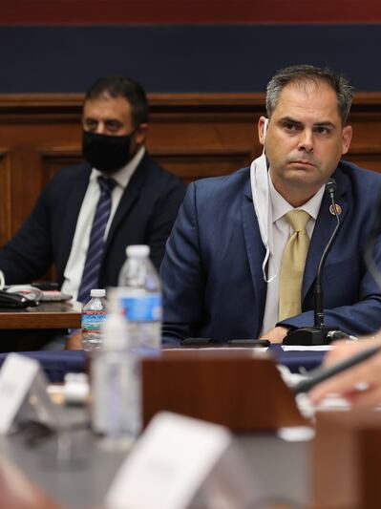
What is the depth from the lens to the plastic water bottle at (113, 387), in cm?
397.2
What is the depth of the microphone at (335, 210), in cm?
555.8
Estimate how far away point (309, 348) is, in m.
5.50
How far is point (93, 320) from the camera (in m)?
5.94
